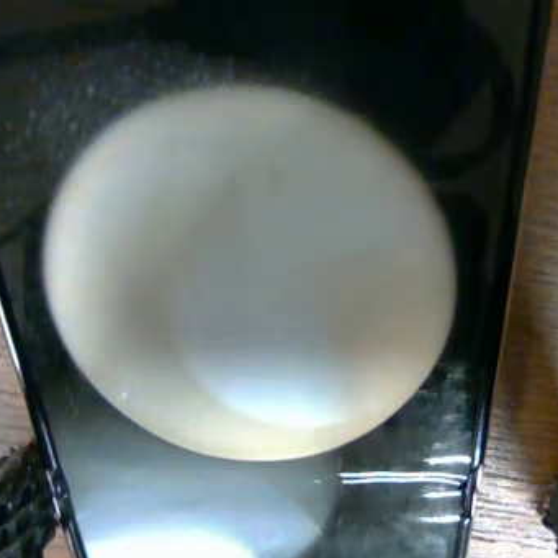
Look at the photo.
How big is the sideways gap from the hand to the phone at x=344, y=517, and which way, in meters? 0.006 m to the right, approximately.
How far should the fingers shift up or down, in the wrist frame, to be in line with the phone at x=344, y=517, in meters? 0.005 m down in the tool frame.
